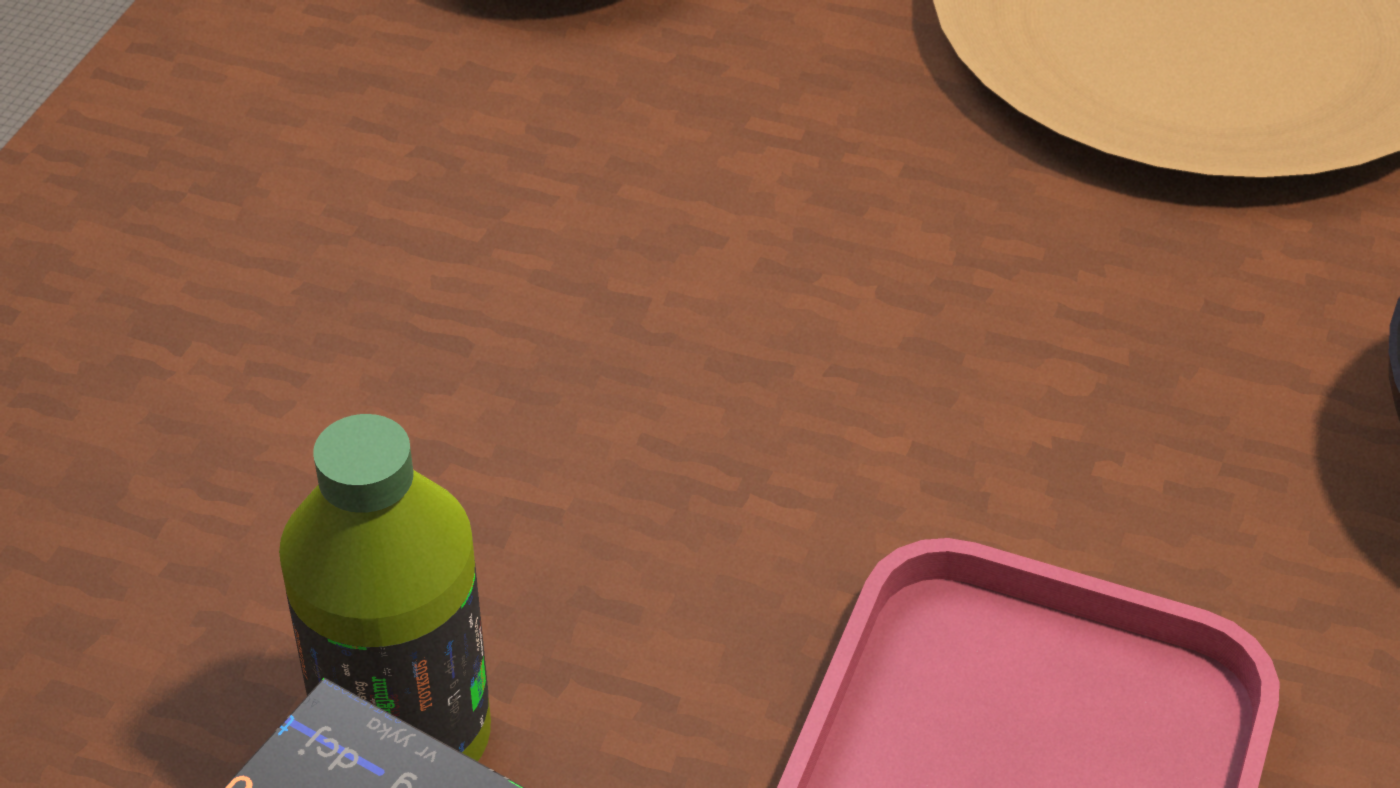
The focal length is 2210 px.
distance from the bottle at x=388, y=585 to pixel x=441, y=467: 19 centimeters
camera depth of the bottle at x=388, y=585: 70 centimeters
3D dist pixel x=1115, y=10 to pixel x=1261, y=675: 42 centimeters
pixel x=1389, y=293 depth: 96 centimeters
pixel x=491, y=393 z-depth: 91 centimeters
